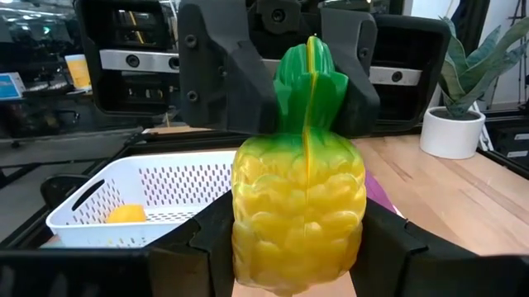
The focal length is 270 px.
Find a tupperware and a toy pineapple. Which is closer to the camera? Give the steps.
Tupperware: at (150, 194), depth: about 39.3 cm
Toy pineapple: at (299, 207), depth: about 7.2 cm
Depths: 7.2 < 39.3
Closer: toy pineapple
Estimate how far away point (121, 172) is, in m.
0.367
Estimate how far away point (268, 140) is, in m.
0.080
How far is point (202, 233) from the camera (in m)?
0.067
